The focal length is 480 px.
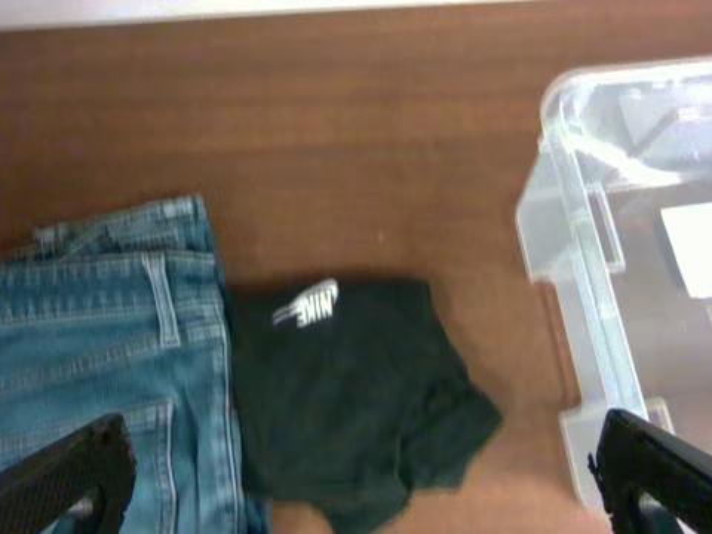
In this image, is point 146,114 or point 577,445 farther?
point 146,114

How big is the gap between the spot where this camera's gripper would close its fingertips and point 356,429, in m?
0.237

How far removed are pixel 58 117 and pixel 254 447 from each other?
361 mm

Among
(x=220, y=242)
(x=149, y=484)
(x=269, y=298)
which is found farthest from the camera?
(x=220, y=242)

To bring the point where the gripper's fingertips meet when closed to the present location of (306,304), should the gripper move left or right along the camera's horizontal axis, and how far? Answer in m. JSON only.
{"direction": "left", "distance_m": 0.038}

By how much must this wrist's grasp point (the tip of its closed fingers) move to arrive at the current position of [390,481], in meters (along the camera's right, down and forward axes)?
(0.021, 0.105, 0.216)

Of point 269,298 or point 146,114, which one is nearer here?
point 269,298

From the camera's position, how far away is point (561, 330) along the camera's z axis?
370 mm

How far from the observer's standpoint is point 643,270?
377 millimetres

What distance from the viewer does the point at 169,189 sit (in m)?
0.422

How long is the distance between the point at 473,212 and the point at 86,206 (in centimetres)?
33.2

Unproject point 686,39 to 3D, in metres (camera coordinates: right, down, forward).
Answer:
(0.318, -0.219, 0.450)

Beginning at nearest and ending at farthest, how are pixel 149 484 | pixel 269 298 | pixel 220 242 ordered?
1. pixel 149 484
2. pixel 269 298
3. pixel 220 242

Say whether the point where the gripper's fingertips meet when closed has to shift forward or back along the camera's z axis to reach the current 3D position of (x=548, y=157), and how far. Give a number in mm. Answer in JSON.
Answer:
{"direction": "forward", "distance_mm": 187}

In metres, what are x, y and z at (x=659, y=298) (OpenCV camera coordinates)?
(0.239, 0.025, 0.369)

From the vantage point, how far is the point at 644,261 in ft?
1.245

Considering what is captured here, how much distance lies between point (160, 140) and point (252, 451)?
28.8 centimetres

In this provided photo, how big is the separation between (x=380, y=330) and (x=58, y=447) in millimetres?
277

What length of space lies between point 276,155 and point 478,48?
0.723 ft

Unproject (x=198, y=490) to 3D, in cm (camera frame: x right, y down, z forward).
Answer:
(-9.8, 13.9, 30.1)

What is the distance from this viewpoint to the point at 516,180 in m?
0.411

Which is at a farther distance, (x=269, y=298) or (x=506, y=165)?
(x=506, y=165)

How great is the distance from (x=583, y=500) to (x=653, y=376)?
0.106 meters

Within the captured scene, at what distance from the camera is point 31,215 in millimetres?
420

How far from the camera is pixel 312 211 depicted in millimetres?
409

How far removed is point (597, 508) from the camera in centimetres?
32.3

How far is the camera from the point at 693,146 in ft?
1.158
